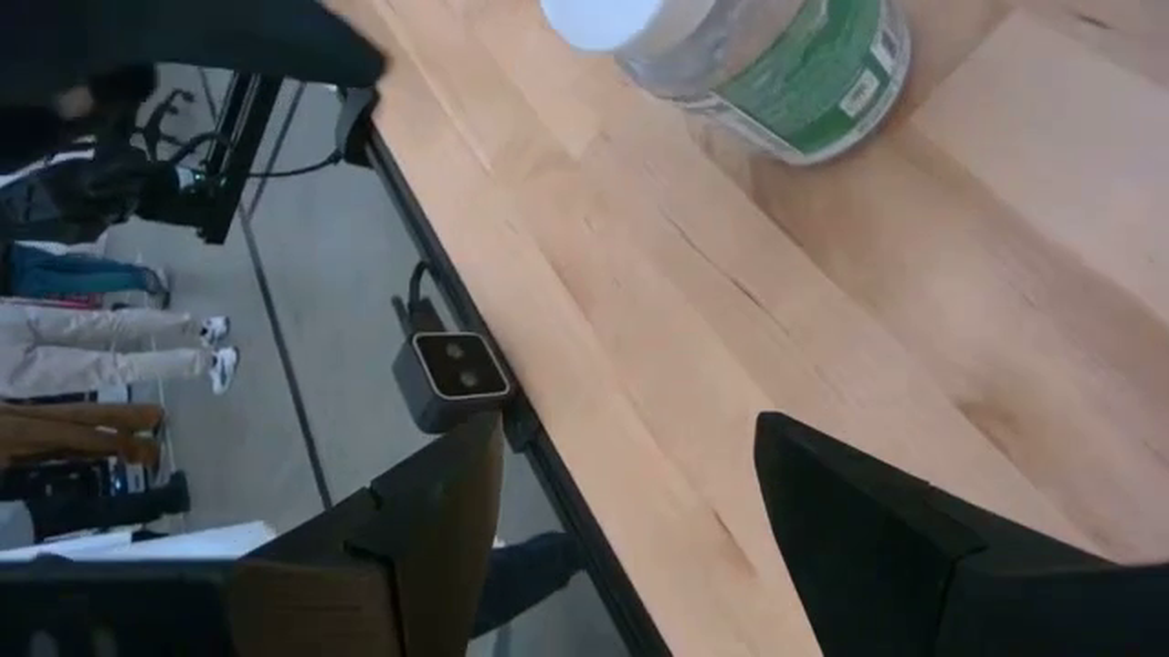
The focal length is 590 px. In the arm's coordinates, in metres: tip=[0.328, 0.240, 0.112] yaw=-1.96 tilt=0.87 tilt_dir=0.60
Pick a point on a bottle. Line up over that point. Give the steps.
Bottle: at (768, 53)
Where the gripper would land: (870, 408)
Gap right in the image ≈ 0.005 m (as if seen from straight overhead; perspective puts the point's pixel left of the landing spot)
Gap up in the image ≈ 0.090 m
Image right, in the arm's axes = (cos(yaw), sin(yaw)) = (cos(-1.96), sin(-1.96)) = (-0.379, -0.925)
Image up, in the arm's axes = (-sin(yaw), cos(yaw)) = (0.925, -0.379)
Move = gap right × image right + gap up × image up = 0.005 × (-0.379, -0.925) + 0.090 × (0.925, -0.379) = (0.081, -0.039) m
New position = tip + move = (0.328, 0.240) + (0.081, -0.039) = (0.409, 0.201) m
Length of the move = √(0.081² + (-0.039)²) = 0.090 m
Lined up to begin with (within 0.02 m)? 0.090 ≥ 0.02, so no
